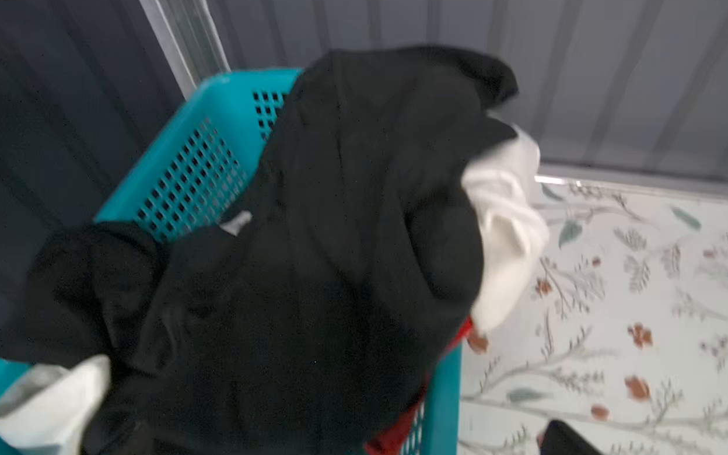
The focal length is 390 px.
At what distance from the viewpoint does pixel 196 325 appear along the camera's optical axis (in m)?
0.24

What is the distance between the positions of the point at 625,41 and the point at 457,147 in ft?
0.75

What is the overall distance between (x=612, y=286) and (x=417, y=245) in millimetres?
230

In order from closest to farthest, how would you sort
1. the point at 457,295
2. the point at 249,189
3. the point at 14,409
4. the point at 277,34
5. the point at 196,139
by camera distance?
the point at 457,295
the point at 14,409
the point at 249,189
the point at 196,139
the point at 277,34

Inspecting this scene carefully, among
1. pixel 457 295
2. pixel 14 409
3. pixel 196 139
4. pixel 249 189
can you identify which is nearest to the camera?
pixel 457 295

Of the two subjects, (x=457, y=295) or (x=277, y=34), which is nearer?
(x=457, y=295)

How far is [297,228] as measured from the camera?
26.9 cm

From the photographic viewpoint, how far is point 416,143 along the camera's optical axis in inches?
9.18

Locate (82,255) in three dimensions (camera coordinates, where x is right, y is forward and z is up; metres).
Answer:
(-0.192, 0.257, -0.017)

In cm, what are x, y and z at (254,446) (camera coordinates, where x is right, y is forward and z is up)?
(-5.8, 20.4, -10.7)

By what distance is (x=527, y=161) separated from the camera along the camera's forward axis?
0.835 ft

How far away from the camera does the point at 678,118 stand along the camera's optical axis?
0.38m

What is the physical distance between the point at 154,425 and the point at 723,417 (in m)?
0.34

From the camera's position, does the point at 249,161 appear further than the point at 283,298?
Yes

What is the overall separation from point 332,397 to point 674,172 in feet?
1.36

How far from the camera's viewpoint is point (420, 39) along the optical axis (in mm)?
384

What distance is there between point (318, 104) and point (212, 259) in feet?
0.49

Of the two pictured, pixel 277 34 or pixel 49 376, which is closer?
pixel 49 376

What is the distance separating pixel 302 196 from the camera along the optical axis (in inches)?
11.12

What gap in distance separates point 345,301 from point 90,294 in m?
0.17

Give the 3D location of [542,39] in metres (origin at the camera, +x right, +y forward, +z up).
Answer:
(0.158, 0.356, 0.157)

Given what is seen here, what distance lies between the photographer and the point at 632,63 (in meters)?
0.35

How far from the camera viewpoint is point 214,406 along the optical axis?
0.21m
